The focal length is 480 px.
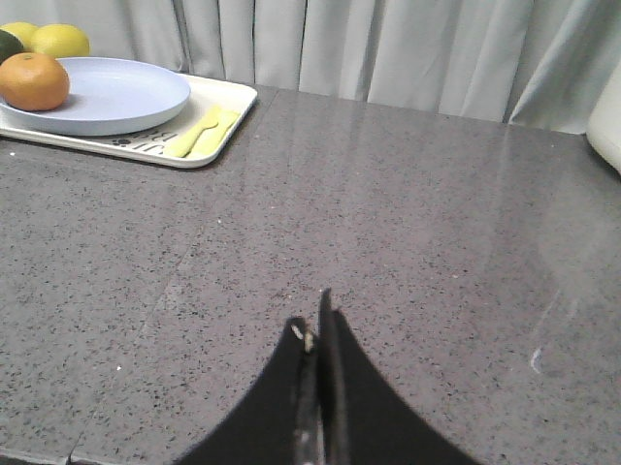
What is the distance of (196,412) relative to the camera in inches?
10.76

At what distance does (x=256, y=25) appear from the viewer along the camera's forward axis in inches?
28.82

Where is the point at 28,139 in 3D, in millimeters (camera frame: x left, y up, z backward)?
(293, 87, -506)

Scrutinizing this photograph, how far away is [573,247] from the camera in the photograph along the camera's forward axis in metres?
0.47

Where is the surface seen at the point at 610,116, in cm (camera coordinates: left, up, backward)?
(-39.4, 13.6, -62.6)

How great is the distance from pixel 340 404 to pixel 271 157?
0.49 meters

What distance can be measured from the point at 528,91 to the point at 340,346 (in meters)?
0.75

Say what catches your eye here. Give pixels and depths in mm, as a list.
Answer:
- pale yellow utensil [206, 135]: 573 mm

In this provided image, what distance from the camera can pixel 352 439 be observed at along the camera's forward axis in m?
0.07

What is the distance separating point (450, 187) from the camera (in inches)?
21.57

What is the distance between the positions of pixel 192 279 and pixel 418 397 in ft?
0.60

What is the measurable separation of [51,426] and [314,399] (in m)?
0.23

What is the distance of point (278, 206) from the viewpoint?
468mm

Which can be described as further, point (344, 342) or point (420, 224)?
point (420, 224)

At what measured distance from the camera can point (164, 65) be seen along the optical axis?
0.78 meters

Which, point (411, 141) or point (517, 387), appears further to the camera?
point (411, 141)

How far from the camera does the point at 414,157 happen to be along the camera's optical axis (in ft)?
1.99

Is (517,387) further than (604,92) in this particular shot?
No
